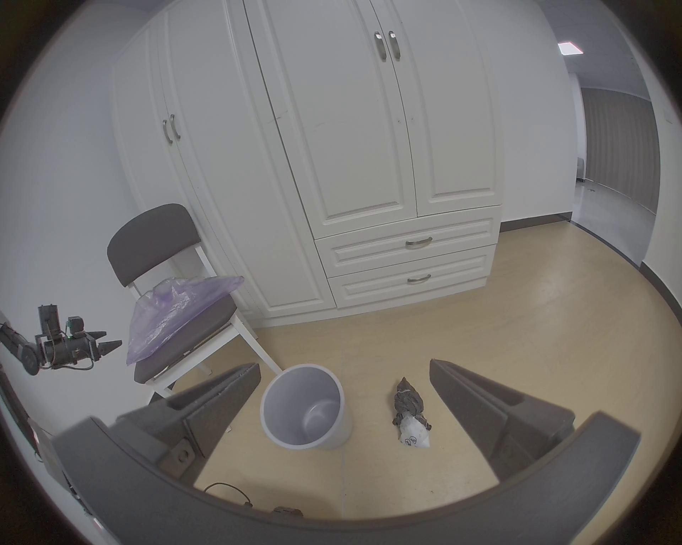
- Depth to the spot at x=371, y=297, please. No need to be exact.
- approx. 853 millimeters
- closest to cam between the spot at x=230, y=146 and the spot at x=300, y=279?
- the spot at x=230, y=146
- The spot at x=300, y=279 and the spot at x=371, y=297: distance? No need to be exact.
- approx. 334 millimeters
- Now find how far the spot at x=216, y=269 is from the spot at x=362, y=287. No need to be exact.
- approx. 686 millimeters
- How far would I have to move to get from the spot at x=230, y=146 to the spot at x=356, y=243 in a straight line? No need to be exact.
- approx. 578 millimeters
